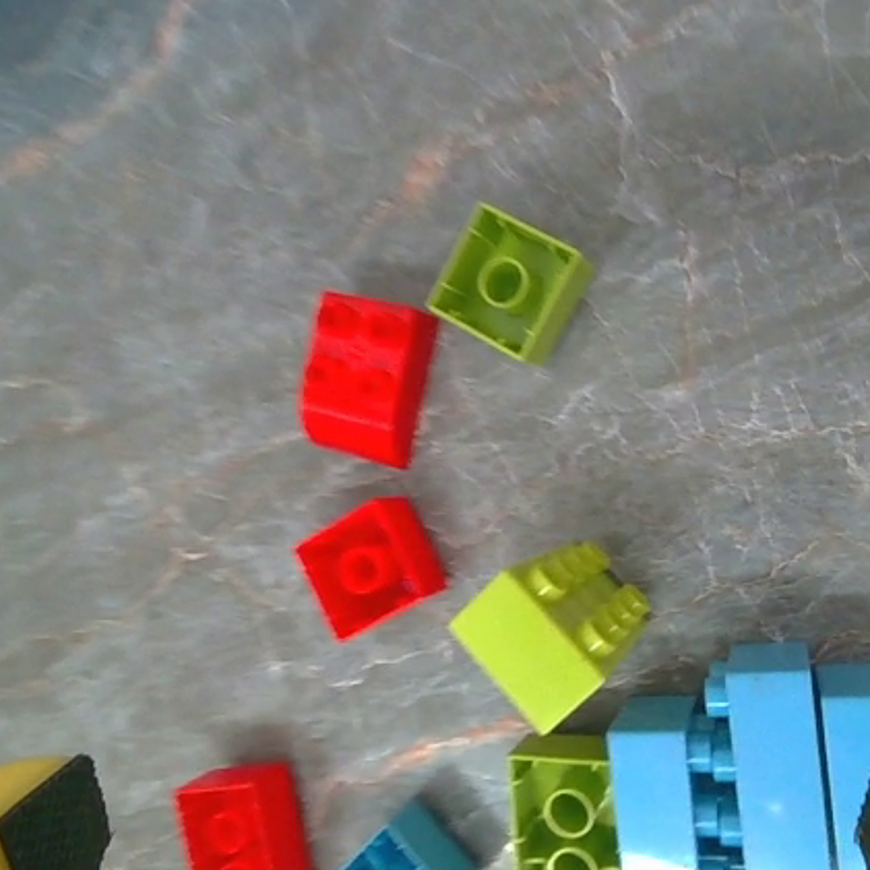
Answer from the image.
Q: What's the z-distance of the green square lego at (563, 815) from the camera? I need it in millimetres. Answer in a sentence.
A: The distance from the camera to the green square lego at (563, 815) is 218 mm.
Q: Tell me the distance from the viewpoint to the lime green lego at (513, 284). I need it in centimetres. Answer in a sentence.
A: The camera sees the lime green lego at (513, 284) at a depth of 22.1 cm.
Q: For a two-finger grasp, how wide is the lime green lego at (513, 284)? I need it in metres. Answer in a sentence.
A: A grasp on the lime green lego at (513, 284) requires a jaw opening of about 0.035 m.
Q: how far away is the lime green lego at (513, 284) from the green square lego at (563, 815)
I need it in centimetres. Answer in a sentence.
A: The green square lego at (563, 815) and the lime green lego at (513, 284) are 14.5 cm apart.
